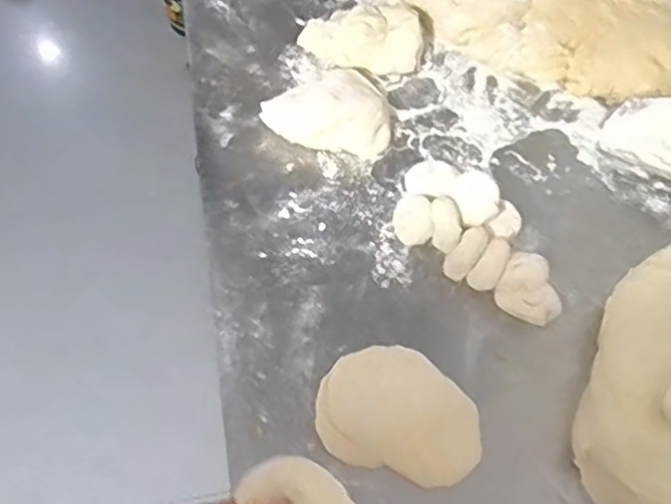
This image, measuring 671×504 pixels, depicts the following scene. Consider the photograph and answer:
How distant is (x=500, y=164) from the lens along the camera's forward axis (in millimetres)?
853

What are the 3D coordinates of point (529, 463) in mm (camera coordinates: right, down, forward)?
(192, 209, 645)

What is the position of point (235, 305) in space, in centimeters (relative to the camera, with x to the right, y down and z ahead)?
(-11.2, 6.0, 72.4)

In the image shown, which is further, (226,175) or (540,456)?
(226,175)

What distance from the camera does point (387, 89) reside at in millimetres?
933

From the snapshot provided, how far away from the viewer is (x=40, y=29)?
2.385m

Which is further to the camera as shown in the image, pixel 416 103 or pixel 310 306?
pixel 416 103

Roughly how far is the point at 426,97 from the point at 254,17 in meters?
0.310

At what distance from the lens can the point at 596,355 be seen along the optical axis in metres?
0.661

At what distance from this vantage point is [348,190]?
0.832 meters

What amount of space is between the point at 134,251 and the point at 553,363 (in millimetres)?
1720

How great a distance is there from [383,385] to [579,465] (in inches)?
8.04

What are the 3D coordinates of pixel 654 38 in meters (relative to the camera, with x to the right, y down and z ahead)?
(0.439, -0.293, 0.896)

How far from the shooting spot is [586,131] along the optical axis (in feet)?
2.882

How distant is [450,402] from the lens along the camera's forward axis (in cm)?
68.1

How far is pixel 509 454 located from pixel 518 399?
0.059 metres

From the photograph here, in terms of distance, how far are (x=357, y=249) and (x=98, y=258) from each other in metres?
1.568

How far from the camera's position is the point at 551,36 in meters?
0.929

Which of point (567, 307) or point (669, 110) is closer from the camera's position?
point (567, 307)

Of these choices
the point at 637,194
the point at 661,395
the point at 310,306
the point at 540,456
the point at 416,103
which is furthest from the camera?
the point at 416,103

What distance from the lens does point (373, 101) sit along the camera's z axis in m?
0.843

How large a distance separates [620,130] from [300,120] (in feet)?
1.398

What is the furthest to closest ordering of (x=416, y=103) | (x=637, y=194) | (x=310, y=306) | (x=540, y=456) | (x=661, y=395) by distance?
(x=416, y=103)
(x=637, y=194)
(x=310, y=306)
(x=540, y=456)
(x=661, y=395)
